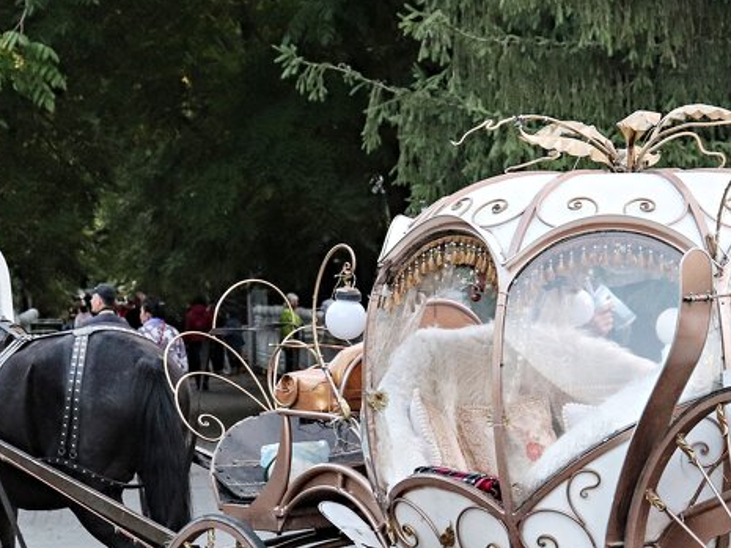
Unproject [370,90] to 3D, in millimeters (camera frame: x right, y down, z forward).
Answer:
(43, -1683, 21234)

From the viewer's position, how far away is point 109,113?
27195mm

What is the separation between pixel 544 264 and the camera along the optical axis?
782 cm

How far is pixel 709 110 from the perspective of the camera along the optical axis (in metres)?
8.18

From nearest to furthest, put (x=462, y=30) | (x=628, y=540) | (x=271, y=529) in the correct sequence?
(x=628, y=540)
(x=271, y=529)
(x=462, y=30)

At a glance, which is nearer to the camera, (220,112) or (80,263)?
(220,112)

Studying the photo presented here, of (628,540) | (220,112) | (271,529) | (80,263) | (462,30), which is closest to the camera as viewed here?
(628,540)

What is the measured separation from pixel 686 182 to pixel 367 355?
152cm

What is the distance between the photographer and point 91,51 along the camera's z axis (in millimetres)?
24607

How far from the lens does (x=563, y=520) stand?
25.0ft

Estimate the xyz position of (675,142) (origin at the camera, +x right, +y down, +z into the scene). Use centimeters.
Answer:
(224, -95, 1671)

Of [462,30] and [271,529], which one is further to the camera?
[462,30]

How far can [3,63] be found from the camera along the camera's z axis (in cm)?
2106

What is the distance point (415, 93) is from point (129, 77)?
30.6 feet

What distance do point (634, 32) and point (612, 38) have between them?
0.59ft

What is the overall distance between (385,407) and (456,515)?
69 cm

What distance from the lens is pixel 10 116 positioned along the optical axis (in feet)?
75.9

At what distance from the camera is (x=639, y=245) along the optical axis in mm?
7656

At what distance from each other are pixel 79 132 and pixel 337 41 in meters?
6.89

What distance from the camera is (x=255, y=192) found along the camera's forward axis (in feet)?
81.2

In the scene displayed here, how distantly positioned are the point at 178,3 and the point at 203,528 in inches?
678

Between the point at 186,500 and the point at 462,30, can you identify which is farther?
the point at 462,30

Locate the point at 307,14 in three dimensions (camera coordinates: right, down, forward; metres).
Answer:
(-0.56, -2.49, 22.27)
